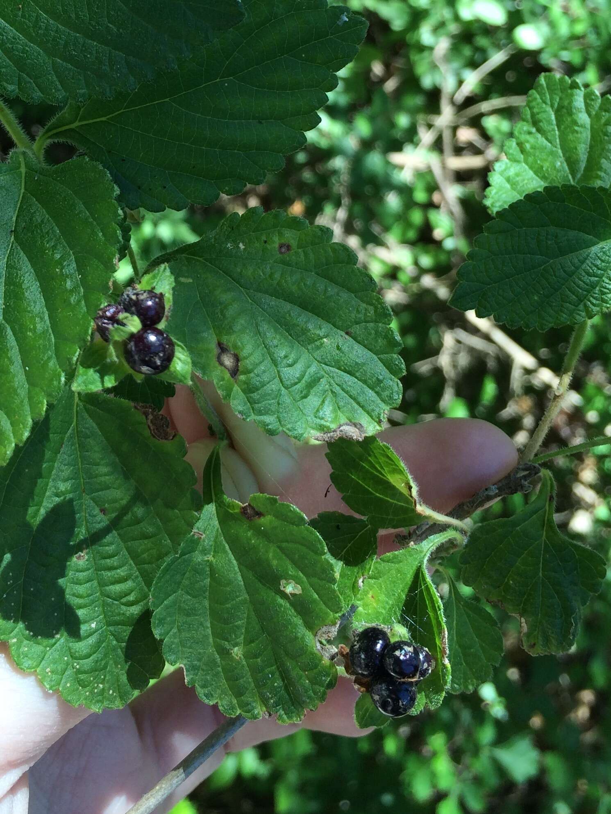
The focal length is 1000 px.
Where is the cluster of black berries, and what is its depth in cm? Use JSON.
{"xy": [389, 669], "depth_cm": 18.5}
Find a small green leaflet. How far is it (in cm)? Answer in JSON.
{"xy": [248, 606], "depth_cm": 20.4}
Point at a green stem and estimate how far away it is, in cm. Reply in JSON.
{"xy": [559, 391], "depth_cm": 22.1}
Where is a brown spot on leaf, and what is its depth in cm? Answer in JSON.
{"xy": [343, 432], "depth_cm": 19.4}
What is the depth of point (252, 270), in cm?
19.4
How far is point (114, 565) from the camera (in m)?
0.20
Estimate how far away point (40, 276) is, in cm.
17.4
